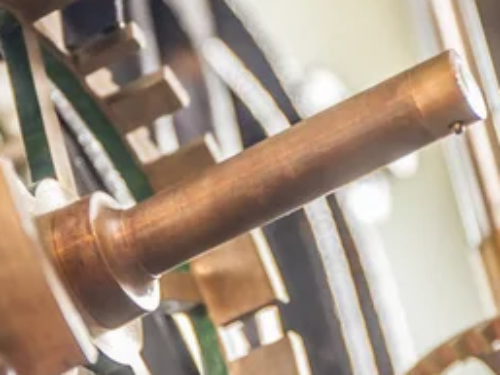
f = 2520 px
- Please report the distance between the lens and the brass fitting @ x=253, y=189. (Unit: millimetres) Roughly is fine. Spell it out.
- Six hundred fifty-four millimetres.
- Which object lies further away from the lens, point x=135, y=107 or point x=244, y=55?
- Point x=244, y=55.
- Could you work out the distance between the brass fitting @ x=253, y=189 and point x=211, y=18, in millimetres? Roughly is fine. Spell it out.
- Four hundred thirty-five millimetres.
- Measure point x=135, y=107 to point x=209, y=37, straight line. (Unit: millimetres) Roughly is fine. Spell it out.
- Two hundred thirty-three millimetres.
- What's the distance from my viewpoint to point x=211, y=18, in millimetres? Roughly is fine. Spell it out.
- One thousand eighty-three millimetres.
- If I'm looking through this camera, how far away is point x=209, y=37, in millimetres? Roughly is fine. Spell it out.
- One thousand sixty-nine millimetres.
